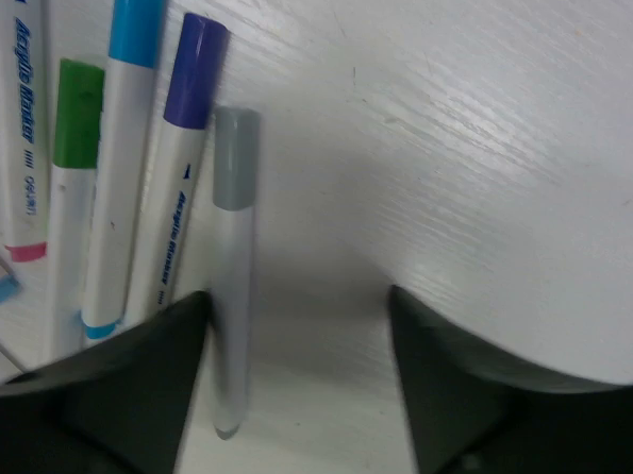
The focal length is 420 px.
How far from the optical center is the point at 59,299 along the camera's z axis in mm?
143

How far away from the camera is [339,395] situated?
6.54 inches

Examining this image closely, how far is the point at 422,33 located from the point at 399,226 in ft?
0.20

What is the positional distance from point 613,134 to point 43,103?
179 mm

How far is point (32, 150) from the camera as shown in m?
0.13

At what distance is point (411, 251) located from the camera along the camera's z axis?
0.483ft

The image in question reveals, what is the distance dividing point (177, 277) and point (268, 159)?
0.05 meters

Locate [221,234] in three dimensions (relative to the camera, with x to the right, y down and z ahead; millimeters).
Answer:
(-32, -1, 141)

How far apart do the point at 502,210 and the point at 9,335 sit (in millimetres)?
182

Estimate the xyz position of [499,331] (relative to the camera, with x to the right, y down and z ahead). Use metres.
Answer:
(0.070, 0.036, 0.160)

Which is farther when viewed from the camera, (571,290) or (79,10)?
(571,290)

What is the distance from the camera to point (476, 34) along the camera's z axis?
0.412 feet

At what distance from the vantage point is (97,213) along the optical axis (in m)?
0.13

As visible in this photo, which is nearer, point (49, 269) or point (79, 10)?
point (79, 10)

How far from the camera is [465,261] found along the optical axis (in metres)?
0.15

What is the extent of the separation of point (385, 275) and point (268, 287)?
0.04m

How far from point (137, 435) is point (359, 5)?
0.408 ft

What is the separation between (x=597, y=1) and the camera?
0.12m

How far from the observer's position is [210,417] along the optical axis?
16.7 cm

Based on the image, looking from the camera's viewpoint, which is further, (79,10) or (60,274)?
(60,274)

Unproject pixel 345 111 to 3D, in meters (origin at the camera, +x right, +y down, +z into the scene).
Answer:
(0.009, -0.039, 0.131)
